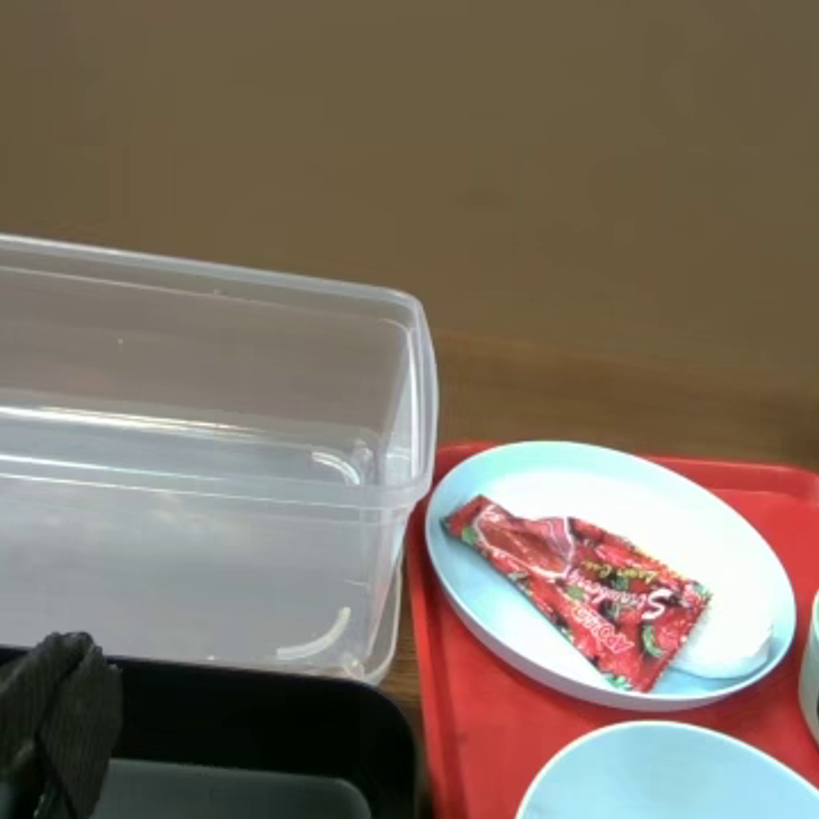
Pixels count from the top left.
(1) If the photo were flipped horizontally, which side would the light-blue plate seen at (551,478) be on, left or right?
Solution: left
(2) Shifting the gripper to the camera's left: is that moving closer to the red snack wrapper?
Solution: no
